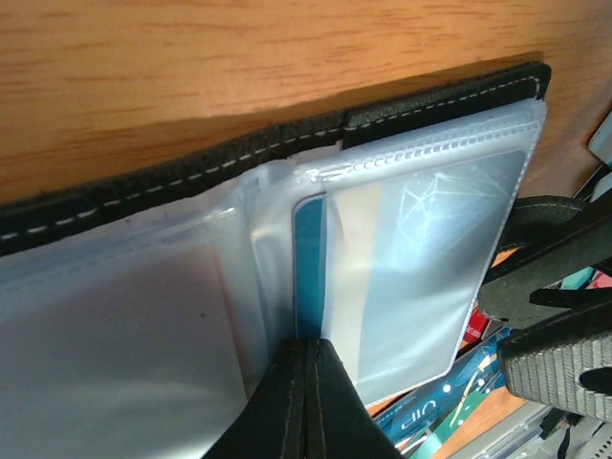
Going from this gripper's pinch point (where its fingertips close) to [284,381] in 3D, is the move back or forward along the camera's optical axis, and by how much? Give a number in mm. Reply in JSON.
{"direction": "back", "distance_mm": 25}

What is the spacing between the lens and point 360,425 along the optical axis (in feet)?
0.18

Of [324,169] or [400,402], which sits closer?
[324,169]

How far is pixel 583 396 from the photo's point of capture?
0.278 feet

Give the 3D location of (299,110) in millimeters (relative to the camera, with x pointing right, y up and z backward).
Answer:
(-1, 20, -64)

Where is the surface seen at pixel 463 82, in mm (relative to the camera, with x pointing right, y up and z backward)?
(33, 30, -77)

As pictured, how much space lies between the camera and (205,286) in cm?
6.7

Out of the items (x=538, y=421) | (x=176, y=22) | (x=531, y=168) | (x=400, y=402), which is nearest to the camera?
(x=176, y=22)

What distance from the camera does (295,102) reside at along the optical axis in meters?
0.06

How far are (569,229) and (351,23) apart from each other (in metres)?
0.09

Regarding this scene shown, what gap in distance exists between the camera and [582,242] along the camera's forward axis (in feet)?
0.33

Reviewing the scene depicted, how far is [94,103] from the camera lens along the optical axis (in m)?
0.05

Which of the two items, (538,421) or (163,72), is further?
(538,421)

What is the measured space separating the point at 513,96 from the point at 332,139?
4.7 cm

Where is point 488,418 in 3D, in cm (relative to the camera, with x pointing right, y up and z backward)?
(13.2, -13.6, -26.3)

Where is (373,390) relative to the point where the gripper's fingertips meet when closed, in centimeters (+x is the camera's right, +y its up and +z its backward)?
(2.2, -1.9, -2.5)

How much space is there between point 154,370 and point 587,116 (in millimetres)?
136

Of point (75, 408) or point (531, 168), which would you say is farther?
point (531, 168)

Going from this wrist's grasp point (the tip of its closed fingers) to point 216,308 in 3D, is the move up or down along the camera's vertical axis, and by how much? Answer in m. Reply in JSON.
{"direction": "up", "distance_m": 0.018}

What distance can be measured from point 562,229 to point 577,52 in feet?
0.15

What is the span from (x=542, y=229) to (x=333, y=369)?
89 mm

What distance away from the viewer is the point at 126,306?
6.2cm

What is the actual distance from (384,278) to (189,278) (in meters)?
0.05

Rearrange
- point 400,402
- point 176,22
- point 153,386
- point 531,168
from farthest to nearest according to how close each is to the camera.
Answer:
point 400,402 → point 531,168 → point 153,386 → point 176,22

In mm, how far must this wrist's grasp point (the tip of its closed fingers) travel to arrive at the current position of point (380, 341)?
24

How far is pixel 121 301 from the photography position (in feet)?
0.20

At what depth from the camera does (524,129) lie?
8.0 cm
